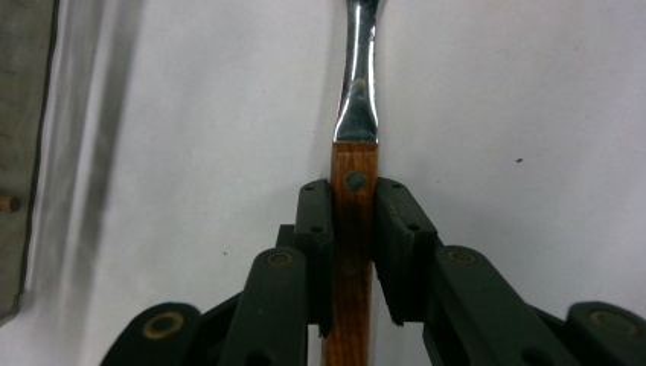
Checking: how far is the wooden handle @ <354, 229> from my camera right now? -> Depth: 8.6cm.
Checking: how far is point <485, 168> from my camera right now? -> Depth: 10.2cm.
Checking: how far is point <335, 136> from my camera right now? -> Depth: 8.9cm.
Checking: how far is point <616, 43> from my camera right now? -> Depth: 9.3cm.
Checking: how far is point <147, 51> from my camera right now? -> Depth: 10.1cm.
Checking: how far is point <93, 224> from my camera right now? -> Depth: 11.3cm.
